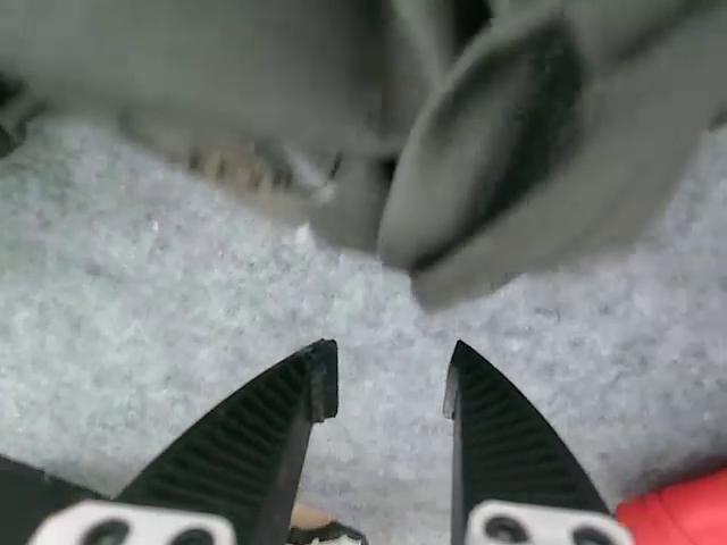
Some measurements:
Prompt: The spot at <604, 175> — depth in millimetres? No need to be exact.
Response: 126mm

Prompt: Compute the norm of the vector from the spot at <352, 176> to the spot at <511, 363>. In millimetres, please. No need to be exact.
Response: 84mm

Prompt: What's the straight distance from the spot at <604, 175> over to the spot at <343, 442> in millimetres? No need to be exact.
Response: 137mm

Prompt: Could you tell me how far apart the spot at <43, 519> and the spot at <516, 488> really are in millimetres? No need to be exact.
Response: 236mm

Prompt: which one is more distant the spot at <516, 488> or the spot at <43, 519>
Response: The spot at <43, 519>

